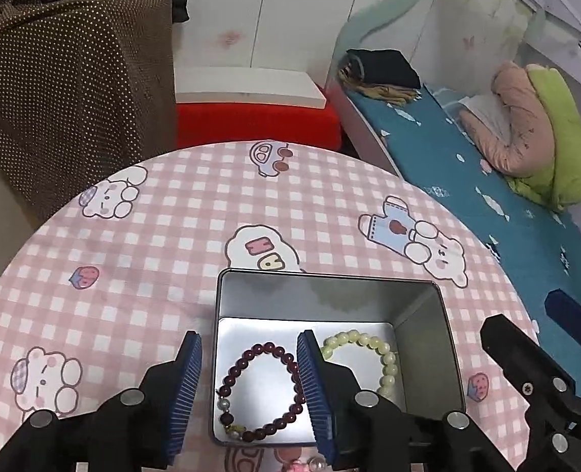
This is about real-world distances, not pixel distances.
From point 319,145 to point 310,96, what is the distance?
225mm

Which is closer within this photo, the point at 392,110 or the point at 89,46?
the point at 89,46

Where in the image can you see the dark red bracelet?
(258, 396)

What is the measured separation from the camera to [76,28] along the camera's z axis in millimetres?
417

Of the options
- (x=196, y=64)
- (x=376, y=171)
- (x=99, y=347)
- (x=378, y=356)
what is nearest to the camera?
(x=99, y=347)

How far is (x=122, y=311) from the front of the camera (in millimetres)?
206

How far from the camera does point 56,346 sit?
0.567 feet

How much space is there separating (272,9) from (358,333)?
4.596 ft

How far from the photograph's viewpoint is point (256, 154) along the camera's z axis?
35.0 cm

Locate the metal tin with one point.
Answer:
[428,327]

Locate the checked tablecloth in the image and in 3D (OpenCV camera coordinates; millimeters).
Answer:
(159,246), at (-110, 8, 249)

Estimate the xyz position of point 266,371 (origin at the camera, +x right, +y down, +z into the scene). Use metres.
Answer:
(-0.015, 0.093, 0.201)

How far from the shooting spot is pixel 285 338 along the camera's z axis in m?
0.221

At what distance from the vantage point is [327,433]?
0.071 meters

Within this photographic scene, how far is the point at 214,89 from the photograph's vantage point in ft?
3.671

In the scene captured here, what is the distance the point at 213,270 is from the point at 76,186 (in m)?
0.697

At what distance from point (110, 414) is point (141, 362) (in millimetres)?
143

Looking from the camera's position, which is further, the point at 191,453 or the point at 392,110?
the point at 392,110

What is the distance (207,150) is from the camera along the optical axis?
1.121ft

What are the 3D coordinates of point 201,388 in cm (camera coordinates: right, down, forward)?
(-5.8, 10.2, 18.7)
